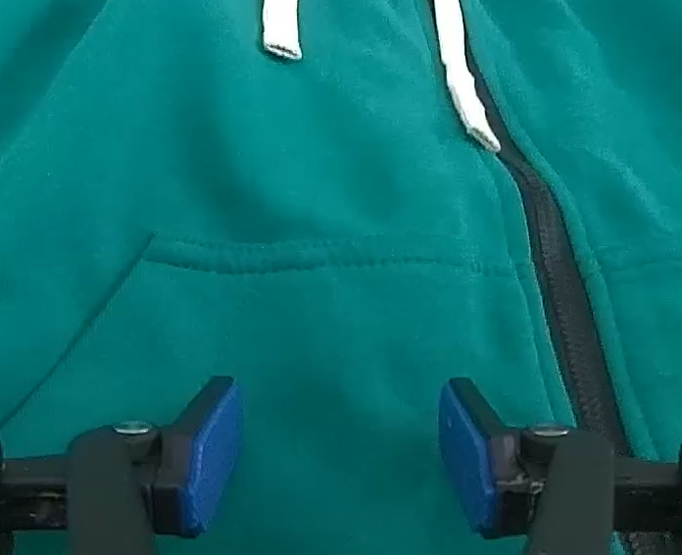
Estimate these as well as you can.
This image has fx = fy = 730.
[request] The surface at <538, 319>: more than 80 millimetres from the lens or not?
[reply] yes
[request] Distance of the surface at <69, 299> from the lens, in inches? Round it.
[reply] roughly 7 inches
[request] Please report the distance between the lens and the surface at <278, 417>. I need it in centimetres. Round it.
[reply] roughly 17 centimetres
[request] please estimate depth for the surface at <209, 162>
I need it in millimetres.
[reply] roughly 199 millimetres
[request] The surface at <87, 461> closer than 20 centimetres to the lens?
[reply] yes
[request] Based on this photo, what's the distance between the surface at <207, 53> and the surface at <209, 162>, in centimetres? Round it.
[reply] roughly 4 centimetres
